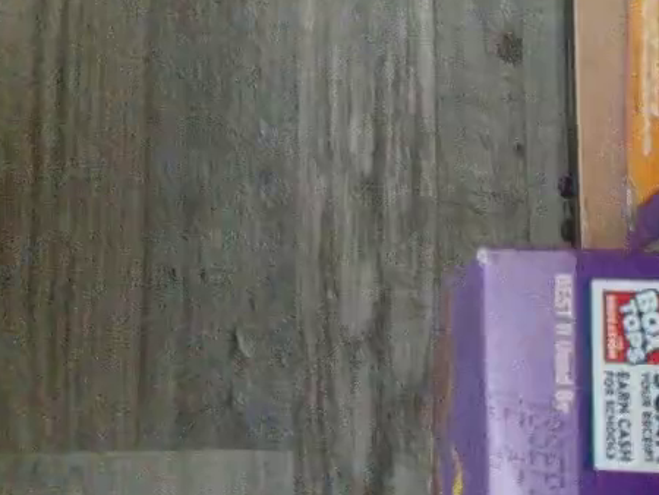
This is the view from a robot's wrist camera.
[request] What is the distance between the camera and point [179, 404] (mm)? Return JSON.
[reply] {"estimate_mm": 462}
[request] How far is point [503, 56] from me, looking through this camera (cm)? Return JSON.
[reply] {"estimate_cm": 47.1}
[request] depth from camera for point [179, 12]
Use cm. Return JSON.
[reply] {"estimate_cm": 49.2}
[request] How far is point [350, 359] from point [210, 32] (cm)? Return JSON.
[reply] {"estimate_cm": 19.4}
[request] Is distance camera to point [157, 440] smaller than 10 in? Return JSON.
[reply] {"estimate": false}
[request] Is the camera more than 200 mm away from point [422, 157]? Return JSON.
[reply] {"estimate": true}
